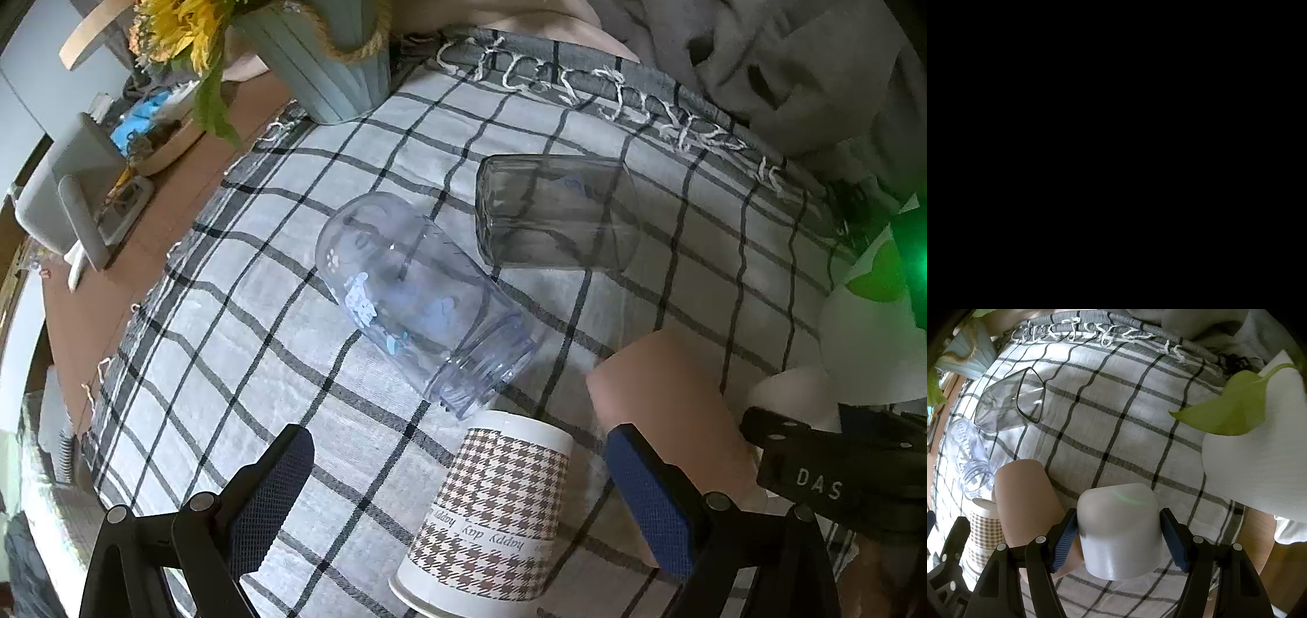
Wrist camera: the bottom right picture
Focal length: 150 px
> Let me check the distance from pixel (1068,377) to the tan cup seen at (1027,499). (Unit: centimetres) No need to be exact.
17 centimetres
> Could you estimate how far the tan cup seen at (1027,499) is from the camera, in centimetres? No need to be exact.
10 centimetres
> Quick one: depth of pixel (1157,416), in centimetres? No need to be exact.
16 centimetres
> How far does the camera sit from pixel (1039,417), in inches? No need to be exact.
6 inches
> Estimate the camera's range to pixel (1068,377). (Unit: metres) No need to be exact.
0.17 metres
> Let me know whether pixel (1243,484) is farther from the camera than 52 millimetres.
yes
